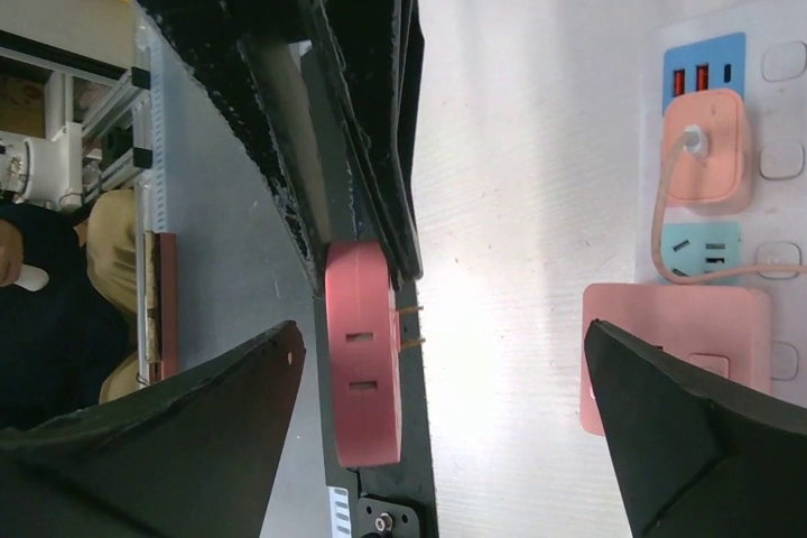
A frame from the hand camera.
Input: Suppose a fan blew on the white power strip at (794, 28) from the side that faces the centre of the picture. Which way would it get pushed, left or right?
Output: right
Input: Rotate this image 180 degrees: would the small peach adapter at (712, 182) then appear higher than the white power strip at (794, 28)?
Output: yes
